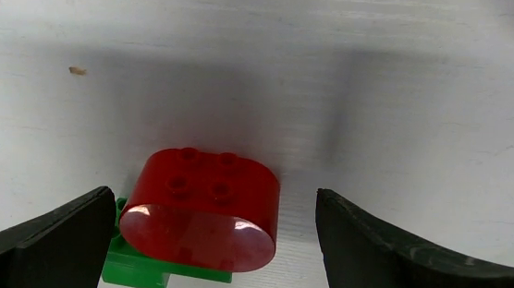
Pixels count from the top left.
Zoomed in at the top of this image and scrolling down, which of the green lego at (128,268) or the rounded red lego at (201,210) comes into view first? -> the rounded red lego
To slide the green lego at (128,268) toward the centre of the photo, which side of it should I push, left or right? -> left
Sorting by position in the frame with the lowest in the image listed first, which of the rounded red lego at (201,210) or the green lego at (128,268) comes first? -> the green lego
